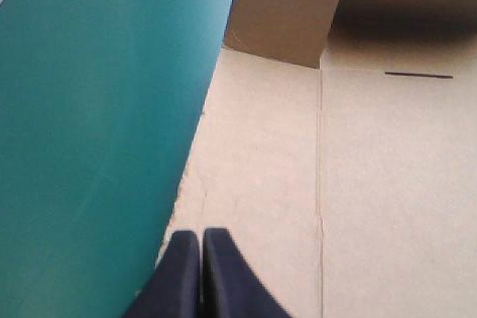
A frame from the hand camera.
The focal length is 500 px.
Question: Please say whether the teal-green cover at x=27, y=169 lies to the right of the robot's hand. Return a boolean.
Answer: False

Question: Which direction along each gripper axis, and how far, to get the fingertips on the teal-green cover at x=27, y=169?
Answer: 0.132 m to the left, 0.094 m down, 0.261 m forward

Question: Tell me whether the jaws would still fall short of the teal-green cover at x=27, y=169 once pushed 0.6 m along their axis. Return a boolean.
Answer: False

